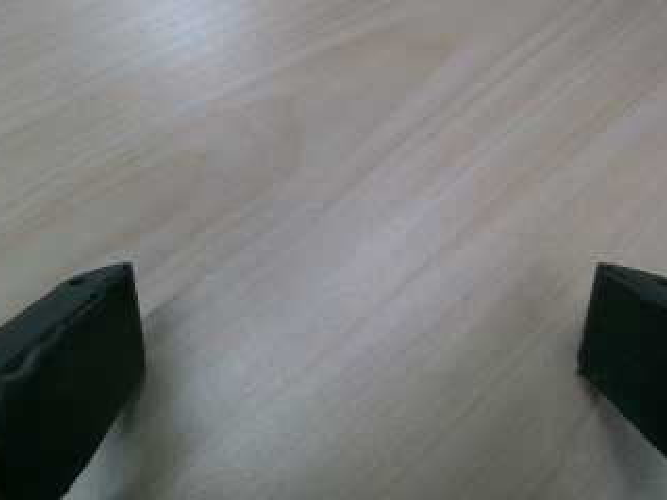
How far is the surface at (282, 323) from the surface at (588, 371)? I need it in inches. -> 2.7 in
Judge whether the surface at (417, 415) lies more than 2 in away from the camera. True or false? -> true
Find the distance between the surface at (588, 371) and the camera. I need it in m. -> 0.099 m
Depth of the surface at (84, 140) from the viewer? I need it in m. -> 0.124 m
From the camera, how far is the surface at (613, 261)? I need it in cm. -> 11.4 cm
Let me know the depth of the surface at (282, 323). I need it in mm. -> 104 mm
